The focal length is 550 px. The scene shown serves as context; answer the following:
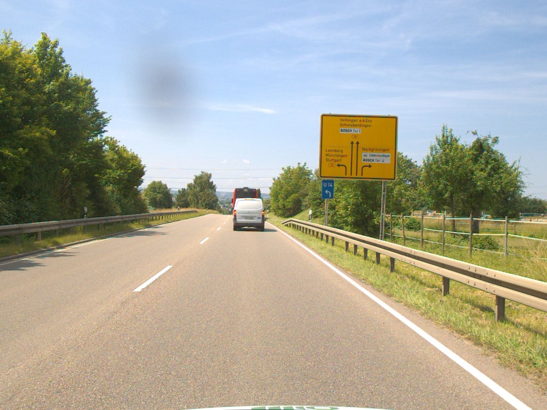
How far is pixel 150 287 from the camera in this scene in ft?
33.3

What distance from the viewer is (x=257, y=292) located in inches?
383

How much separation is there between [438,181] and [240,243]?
13.7 meters

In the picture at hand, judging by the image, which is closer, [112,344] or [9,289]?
[112,344]

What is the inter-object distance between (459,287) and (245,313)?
4.78 metres

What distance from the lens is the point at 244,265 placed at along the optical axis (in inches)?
551

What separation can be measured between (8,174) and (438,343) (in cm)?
2013

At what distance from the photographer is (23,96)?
2292 cm

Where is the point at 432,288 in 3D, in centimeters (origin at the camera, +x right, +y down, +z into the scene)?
(278, 139, 969)

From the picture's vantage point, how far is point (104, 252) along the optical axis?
17.2m

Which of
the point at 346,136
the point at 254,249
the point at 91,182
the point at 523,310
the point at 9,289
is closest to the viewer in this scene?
the point at 523,310

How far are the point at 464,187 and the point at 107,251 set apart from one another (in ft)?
63.6

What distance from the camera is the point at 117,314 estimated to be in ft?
25.2

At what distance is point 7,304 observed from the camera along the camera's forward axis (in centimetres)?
842

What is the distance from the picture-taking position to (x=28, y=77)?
24.2 metres

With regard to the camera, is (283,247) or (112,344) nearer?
(112,344)

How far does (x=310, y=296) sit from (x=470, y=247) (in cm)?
1698

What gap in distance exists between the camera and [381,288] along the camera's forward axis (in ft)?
33.2

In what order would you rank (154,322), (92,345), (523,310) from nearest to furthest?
(92,345) < (154,322) < (523,310)

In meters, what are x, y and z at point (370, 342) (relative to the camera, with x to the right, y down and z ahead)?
(1.11, 1.51, 6.36)

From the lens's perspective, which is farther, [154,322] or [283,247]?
[283,247]

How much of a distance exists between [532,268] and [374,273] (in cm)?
301

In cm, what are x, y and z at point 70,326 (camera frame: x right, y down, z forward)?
(-257, 146, 697)
